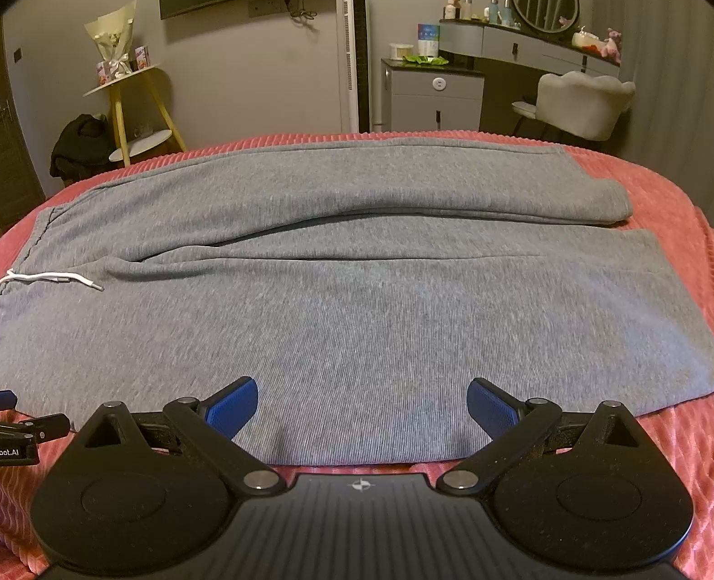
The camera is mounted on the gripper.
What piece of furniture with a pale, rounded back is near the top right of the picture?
A pale chair

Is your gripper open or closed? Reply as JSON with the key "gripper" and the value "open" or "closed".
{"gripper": "open"}

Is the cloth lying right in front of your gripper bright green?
No, the cloth in front of the gripper is grey.

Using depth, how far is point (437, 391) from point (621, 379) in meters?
0.152 meters

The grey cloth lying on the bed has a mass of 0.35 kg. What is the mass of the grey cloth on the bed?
The grey cloth has a mass of 0.35 kg.

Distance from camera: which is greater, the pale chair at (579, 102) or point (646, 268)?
The pale chair at (579, 102)

